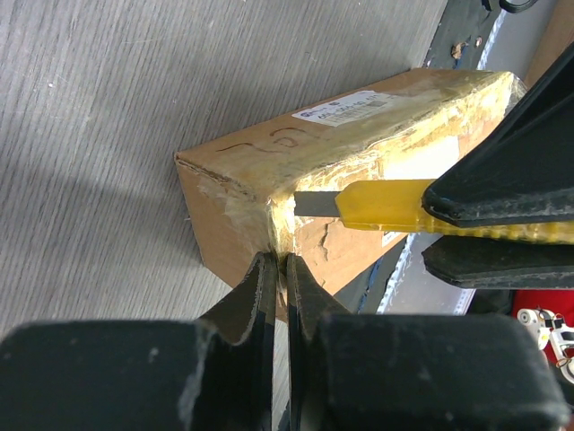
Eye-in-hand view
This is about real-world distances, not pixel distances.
What is the distance between the spot at [157, 38] and the spot at [392, 297], measured point to point?
=> 37.3 centimetres
Who is nearer to the camera, the spot at [392, 297] or the spot at [157, 38]?
=> The spot at [157, 38]
Distance from the spot at [312, 96] to the spot at [314, 162]?
=> 9.8 centimetres
How far is the spot at [65, 40] from where the picture was taken?
=> 12.7 centimetres
Which lies at a shorter distance from the camera: the spot at [277, 180] or the spot at [312, 96]?
=> The spot at [277, 180]
the depth at the spot at [151, 20]?
=> 14.5 centimetres
does the spot at [314, 162] exceed 20 centimetres in distance from the camera
(yes/no)
=> No
